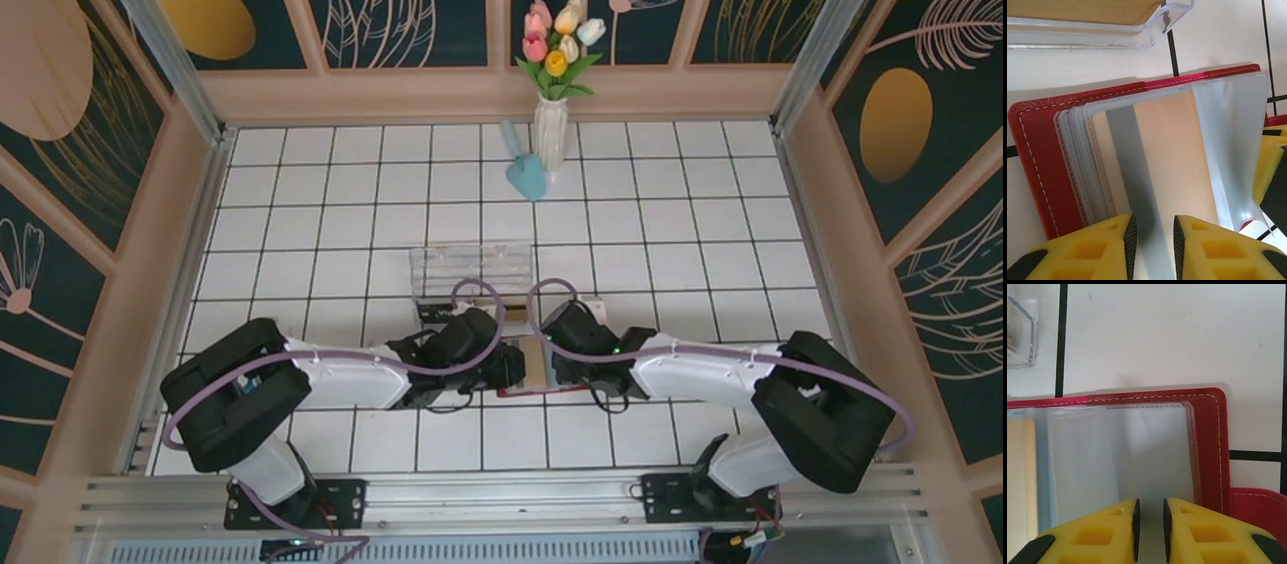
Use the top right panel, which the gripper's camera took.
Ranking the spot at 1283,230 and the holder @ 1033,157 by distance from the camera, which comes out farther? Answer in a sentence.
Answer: In terms of distance to the camera, between the spot at 1283,230 and the holder @ 1033,157 the larger belongs to the spot at 1283,230.
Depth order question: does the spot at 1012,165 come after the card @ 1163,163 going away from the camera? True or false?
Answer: false
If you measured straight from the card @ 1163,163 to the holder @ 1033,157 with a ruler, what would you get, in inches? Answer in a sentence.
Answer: Measured point to point, the card @ 1163,163 and the holder @ 1033,157 are 2.1 in apart.
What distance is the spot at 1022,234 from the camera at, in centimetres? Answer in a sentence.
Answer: The camera sees the spot at 1022,234 at a depth of 8.4 cm.
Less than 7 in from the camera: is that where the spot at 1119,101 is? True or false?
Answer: true
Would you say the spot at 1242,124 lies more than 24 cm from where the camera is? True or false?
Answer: false
